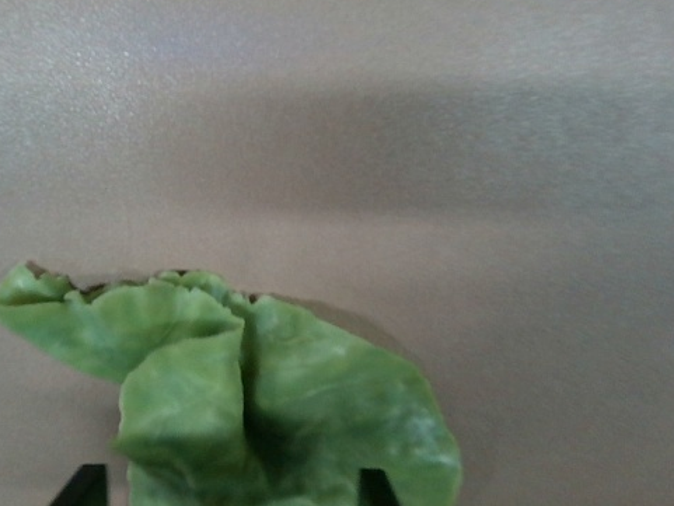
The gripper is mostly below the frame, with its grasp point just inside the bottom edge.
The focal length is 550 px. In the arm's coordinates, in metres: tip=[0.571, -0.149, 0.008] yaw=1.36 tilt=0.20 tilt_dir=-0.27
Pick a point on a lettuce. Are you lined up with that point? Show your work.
Lettuce: pixel (250, 440)
Going straight down, the gripper lands at: (232, 504)
Error right in the image ≈ 0.006 m
Error up in the image ≈ 0.021 m
Image right, in the arm's axes = (cos(yaw), sin(yaw)) = (cos(1.36), sin(1.36)) = (0.209, 0.978)
Image up, in the arm's axes = (-sin(yaw), cos(yaw)) = (-0.978, 0.209)
Move = error right × image right + error up × image up = 0.006 × (0.209, 0.978) + 0.021 × (-0.978, 0.209) = (-0.019, 0.010) m
Target = tip + move = (0.571, -0.149) + (-0.019, 0.010) = (0.552, -0.139) m
Distance to move = √((-0.019)² + 0.010²) = 0.021 m
Lined up (within 0.02 m)? 0.021 ≥ 0.02, so no
